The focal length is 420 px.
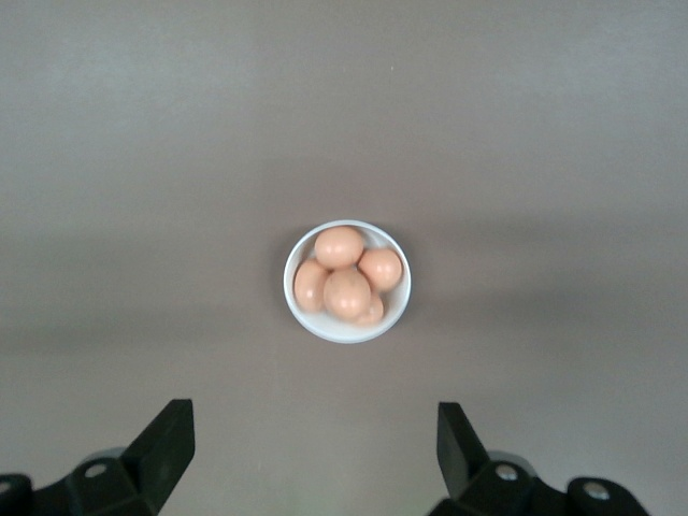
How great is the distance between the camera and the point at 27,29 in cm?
37.7

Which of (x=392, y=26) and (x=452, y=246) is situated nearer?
(x=392, y=26)

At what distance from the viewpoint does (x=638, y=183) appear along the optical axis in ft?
1.33

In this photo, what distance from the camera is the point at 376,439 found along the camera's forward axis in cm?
49.5

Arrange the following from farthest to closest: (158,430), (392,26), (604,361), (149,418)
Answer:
(149,418) > (604,361) > (392,26) > (158,430)

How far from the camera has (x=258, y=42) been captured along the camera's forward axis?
377 millimetres

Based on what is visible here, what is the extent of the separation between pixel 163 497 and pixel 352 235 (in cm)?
28.4

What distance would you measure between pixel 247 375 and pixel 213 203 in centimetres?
19.8

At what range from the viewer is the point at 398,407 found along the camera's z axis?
0.48m

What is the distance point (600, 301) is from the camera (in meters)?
0.44

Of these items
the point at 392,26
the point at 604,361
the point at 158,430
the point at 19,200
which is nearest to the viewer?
the point at 158,430

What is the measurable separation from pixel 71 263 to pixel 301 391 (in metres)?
0.28

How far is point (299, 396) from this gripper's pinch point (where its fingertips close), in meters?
0.33

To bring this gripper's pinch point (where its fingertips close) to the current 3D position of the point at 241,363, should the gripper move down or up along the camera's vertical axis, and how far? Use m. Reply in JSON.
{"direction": "down", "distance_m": 0.058}

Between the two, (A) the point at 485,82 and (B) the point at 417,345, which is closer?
(A) the point at 485,82

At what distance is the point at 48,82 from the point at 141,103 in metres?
0.09

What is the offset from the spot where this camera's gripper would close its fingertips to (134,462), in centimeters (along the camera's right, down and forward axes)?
(-4.7, -0.5, -5.2)

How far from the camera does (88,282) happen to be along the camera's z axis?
0.45m

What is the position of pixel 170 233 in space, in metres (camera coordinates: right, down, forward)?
(-0.182, -0.027, 0.428)

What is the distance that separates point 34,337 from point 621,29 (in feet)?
2.21

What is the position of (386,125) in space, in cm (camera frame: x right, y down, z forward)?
(3.8, -12.8, 39.5)

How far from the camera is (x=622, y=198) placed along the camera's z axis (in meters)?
0.41

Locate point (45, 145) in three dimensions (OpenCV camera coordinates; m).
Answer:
(-0.296, -0.112, 0.405)

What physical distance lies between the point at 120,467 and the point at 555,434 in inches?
20.23

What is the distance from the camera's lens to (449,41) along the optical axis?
374mm

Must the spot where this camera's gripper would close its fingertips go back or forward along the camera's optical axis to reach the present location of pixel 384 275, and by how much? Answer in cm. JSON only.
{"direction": "forward", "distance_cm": 22.2}
